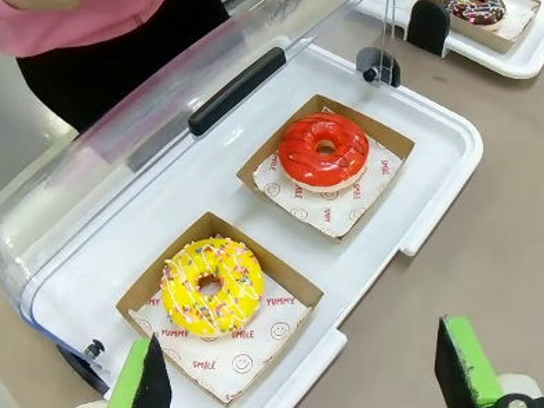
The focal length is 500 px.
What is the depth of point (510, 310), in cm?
43.7
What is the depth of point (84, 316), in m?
0.45
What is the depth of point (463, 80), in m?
0.60
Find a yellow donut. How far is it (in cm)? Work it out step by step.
Pixel: (224, 260)
Edges: (163, 299), (262, 275)
Apparent size = sqrt((262 - 163)^2 + (299 - 275)^2) = 102 px
Actual size ≈ 9.2 cm
Depth = focal length * actual size / apparent size = 500 * 9.2 / 102 = 45.1 cm
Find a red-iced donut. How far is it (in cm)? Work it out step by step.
Pixel: (325, 147)
Edges: (278, 152), (367, 152)
Apparent size = 367 - 278 = 89 px
Actual size ≈ 9.2 cm
Depth = focal length * actual size / apparent size = 500 * 9.2 / 89 = 51.7 cm
